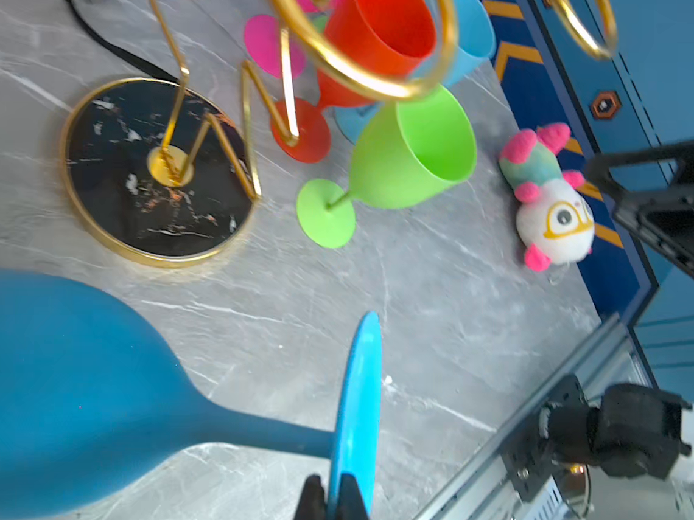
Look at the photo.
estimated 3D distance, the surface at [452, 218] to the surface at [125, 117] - 40.3 cm
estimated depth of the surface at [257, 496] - 33.3 cm
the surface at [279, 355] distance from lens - 37.4 cm
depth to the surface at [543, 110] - 75.9 cm
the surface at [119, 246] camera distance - 30.4 cm
